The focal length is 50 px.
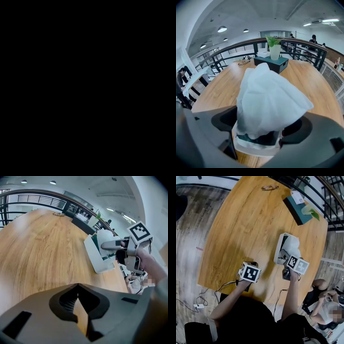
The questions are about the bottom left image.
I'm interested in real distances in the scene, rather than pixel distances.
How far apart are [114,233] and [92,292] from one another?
4.887ft

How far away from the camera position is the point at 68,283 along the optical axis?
0.416 ft

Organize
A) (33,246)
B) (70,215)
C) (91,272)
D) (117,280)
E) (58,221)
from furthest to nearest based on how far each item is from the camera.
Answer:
(70,215) > (117,280) > (58,221) > (91,272) > (33,246)

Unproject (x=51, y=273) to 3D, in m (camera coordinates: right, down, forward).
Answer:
(-0.087, 0.036, 0.112)

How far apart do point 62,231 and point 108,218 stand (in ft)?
17.315

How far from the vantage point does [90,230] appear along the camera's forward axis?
1.352 ft

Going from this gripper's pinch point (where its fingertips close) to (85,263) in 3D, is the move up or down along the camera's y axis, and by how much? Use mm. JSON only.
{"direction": "up", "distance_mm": 35}

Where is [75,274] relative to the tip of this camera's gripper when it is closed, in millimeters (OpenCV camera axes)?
(-21, -4, 48)

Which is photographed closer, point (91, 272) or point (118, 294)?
point (118, 294)

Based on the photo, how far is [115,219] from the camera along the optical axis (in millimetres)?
3257

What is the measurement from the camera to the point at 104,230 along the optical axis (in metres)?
0.223

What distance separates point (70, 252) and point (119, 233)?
5.416m

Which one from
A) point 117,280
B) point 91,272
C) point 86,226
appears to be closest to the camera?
point 91,272

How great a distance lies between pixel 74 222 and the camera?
1.283 feet

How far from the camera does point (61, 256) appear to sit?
15.8cm

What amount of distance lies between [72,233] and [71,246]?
0.125 m

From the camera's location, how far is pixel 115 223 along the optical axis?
3441 millimetres

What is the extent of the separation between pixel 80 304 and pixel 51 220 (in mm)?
460

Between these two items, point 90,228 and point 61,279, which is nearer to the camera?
point 61,279

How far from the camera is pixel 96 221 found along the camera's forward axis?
39.2 cm

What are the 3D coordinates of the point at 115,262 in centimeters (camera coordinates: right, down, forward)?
(37.9, 2.9, 54.3)

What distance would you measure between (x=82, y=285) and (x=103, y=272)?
0.204 m

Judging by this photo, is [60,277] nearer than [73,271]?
Yes

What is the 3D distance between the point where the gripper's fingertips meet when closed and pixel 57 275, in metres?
0.069

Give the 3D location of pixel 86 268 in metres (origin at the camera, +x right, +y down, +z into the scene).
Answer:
(0.012, 0.035, 0.204)

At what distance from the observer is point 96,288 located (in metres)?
0.078

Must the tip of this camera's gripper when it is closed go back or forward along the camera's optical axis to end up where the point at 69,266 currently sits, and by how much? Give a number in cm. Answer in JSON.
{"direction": "forward", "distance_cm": 5.0}
